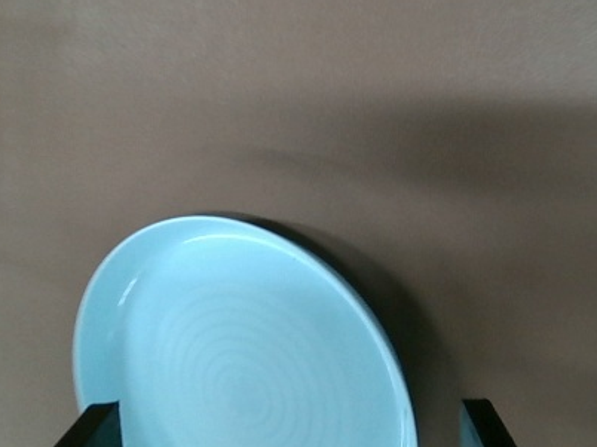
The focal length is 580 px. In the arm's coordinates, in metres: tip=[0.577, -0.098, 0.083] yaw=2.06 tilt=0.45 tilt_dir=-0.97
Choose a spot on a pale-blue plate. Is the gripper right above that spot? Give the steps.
Pale-blue plate: pixel (251, 370)
Spot straight below the gripper: (395, 307)
Gap right in the picture: about -0.072 m
Gap up in the picture: about -0.041 m
Picture right, in the arm's axes = (cos(yaw), sin(yaw)) = (cos(2.06), sin(2.06)) = (-0.470, 0.883)
Picture up, in the arm's axes = (-sin(yaw), cos(yaw)) = (-0.883, -0.470)
Move = gap right * picture right + gap up * picture up = -0.072 * (-0.470, 0.883) + (-0.041) * (-0.883, -0.470) = (0.070, -0.044) m
Goal = tip + move = (0.577, -0.098) + (0.070, -0.044) = (0.647, -0.142) m
Distance to move = sqrt(0.070^2 + (-0.044)^2) = 0.083 m
Lined up (within 0.02 m)? 0.083 >= 0.02, so no
